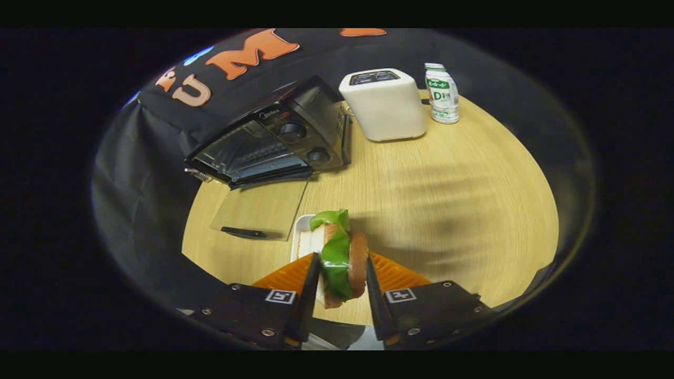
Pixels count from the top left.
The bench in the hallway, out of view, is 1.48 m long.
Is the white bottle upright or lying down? The white bottle is upright.
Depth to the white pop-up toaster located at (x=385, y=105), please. 9.1 in
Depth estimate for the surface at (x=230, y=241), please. 13.7 in
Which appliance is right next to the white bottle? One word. Toaster
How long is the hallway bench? The hallway bench is 1.48 m long.
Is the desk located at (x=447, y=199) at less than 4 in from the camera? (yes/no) No
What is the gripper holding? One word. Sandwich
